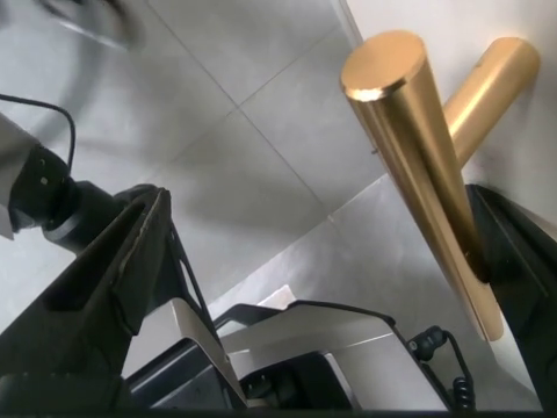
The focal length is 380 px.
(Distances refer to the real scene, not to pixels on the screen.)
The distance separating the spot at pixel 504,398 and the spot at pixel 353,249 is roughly 37.1cm.
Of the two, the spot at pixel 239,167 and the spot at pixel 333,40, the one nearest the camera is the spot at pixel 333,40.
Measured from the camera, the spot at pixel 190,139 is 65.5cm away.
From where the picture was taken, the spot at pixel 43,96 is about 53.6cm away.
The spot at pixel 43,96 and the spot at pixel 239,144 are 30.3cm apart.
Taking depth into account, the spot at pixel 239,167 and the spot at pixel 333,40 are 27.9cm apart.
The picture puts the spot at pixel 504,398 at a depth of 56.4cm.
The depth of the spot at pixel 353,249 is 81.6cm.
